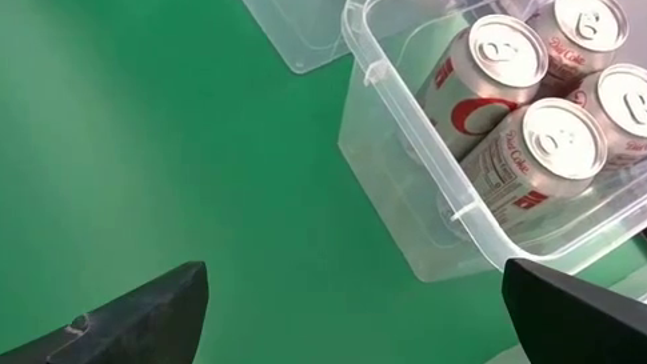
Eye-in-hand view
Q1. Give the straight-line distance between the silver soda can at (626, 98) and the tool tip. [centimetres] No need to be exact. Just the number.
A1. 26

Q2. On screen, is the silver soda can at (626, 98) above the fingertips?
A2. yes

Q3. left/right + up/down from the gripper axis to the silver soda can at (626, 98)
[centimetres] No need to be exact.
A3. 18 right and 3 up

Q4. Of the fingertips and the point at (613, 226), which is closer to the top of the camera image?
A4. the point at (613, 226)

